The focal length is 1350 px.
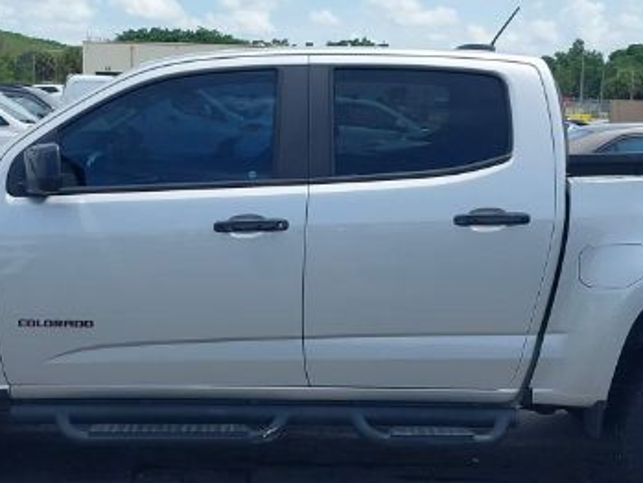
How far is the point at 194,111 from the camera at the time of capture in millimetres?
5442

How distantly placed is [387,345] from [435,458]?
1344 mm

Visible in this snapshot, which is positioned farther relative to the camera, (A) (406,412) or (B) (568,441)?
(B) (568,441)

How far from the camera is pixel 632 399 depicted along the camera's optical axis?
18.0ft

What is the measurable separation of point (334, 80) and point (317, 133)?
25 cm

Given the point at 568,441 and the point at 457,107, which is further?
the point at 568,441

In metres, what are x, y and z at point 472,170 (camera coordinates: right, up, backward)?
(0.60, 0.28, -5.38)

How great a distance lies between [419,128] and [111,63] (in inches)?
1326

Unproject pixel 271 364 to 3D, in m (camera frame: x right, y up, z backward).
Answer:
(-0.20, -0.49, -5.37)

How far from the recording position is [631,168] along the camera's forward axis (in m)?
5.60

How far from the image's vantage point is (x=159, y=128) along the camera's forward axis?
5.43m

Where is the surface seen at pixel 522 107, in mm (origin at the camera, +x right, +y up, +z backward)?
(812, 542, -5473)

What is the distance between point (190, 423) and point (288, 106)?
4.39ft

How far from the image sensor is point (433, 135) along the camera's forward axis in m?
5.45

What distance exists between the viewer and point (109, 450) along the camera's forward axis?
21.5 ft

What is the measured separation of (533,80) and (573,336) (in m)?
1.06

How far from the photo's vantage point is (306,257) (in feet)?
17.3

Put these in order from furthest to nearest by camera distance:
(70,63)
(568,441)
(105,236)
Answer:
(70,63) > (568,441) > (105,236)

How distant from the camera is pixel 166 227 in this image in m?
5.26

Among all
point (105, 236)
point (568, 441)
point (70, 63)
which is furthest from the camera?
point (70, 63)

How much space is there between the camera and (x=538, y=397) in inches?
215

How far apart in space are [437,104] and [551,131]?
18.5 inches

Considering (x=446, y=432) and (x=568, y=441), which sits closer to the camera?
(x=446, y=432)
